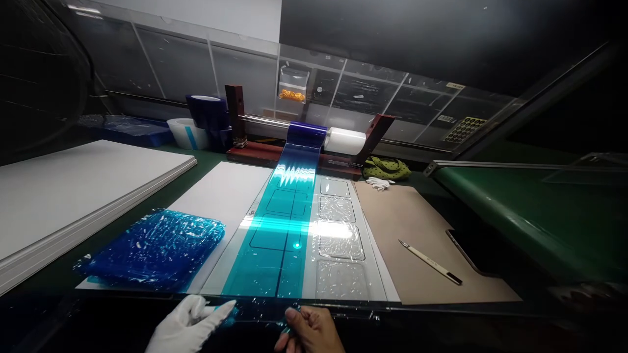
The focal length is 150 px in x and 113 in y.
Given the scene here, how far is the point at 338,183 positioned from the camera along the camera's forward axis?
0.625 metres

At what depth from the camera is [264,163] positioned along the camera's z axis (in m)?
0.617

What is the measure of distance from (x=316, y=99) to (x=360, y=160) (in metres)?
0.364

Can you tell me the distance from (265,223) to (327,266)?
19.7cm

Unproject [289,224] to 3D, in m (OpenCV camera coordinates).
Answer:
(-0.059, 0.174, 0.417)

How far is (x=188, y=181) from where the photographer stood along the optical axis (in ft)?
1.585

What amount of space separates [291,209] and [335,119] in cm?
55.5

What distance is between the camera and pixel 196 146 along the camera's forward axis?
0.645m

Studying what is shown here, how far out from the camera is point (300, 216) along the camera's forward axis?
1.475 feet

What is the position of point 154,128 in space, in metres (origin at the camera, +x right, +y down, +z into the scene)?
(-0.627, -0.255, 0.606)

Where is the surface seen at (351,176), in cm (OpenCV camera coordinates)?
(15.5, 0.0, 59.1)

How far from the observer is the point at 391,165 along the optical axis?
2.495ft

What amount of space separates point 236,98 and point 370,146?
0.509 m

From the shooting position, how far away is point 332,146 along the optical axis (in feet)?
1.880

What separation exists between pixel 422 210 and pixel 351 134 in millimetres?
461

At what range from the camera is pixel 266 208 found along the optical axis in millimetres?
448

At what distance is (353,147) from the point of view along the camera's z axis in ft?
1.889

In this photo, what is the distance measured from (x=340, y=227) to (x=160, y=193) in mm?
534
